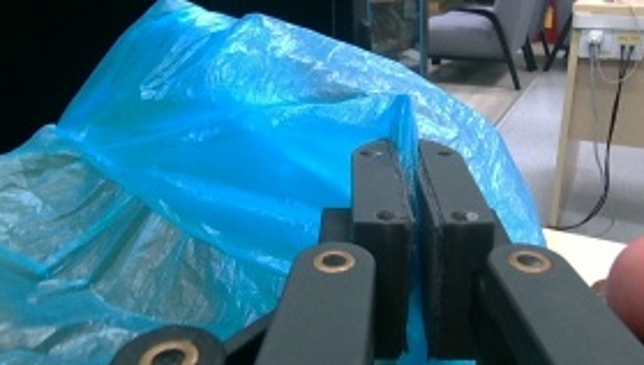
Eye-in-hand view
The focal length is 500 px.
the spot at pixel <84, 35> range from camera: 1.22 metres
distance camera to the spot at pixel <532, 255>: 0.07 metres
Euclidean distance the spot at pixel <552, 220> to the spot at pixel <84, 35>: 1.52 metres
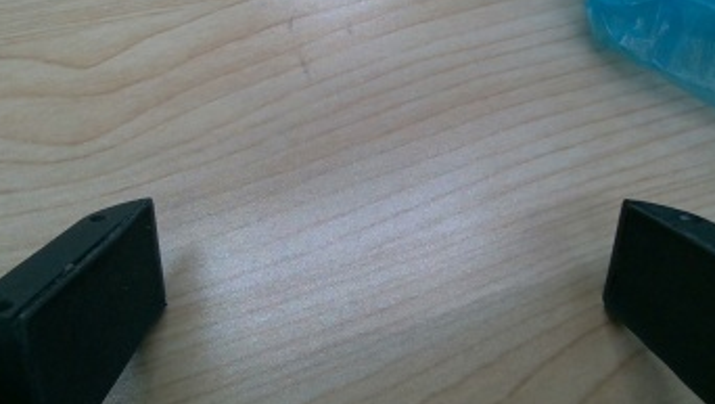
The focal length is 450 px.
the spot at pixel <97, 132> range from camera: 0.11 metres
distance camera to the spot at pixel <414, 5>: 0.13 metres
Euclidean distance the spot at pixel <76, 84> to the bag at <695, 24>: 0.17 metres
